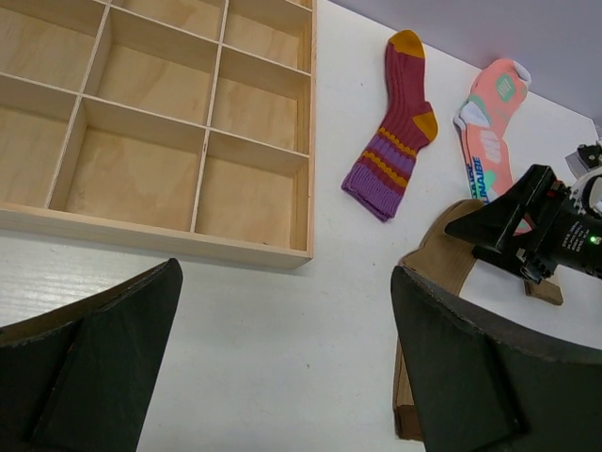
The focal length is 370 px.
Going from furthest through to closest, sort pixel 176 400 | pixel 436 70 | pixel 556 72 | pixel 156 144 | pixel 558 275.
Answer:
pixel 556 72 > pixel 436 70 > pixel 558 275 > pixel 156 144 > pixel 176 400

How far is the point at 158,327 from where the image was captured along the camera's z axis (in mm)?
127

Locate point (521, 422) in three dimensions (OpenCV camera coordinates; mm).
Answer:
(39, 34, 63)

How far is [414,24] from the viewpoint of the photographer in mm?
601

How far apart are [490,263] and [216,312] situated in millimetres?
363

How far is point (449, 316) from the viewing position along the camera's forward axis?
3.64 inches

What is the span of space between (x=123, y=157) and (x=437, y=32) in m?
0.543

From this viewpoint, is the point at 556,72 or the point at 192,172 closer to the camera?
the point at 192,172

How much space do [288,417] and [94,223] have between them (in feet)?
0.791

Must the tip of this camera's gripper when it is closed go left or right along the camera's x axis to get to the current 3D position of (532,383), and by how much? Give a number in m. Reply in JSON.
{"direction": "right", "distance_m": 0.044}

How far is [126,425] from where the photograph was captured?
0.105 m

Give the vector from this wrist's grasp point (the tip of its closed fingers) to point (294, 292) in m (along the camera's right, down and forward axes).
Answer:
(0.001, 0.049, 0.236)

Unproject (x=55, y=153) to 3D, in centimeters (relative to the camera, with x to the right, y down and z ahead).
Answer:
(-22.3, -6.9, 33.2)

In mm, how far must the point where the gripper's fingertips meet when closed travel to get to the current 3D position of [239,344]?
223

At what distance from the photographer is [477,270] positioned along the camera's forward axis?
503 mm

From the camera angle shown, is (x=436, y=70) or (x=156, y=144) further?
(x=436, y=70)

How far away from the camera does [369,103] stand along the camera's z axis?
52.5 centimetres

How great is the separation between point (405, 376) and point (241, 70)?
15.31 inches

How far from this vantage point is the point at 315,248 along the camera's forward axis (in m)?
0.413

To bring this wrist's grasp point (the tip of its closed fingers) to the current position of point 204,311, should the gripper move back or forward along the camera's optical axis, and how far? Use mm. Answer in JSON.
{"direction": "forward", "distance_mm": 194}

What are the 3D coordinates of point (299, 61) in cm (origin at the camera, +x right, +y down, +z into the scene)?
(0.0, -22.0, 48.3)

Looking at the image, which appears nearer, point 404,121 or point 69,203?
point 69,203

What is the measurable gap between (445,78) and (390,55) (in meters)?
0.125

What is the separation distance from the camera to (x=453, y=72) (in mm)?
637

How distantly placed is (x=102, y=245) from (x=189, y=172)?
0.109 metres

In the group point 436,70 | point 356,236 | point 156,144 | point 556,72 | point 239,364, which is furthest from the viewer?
point 556,72

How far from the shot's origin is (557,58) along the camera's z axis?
0.651 metres
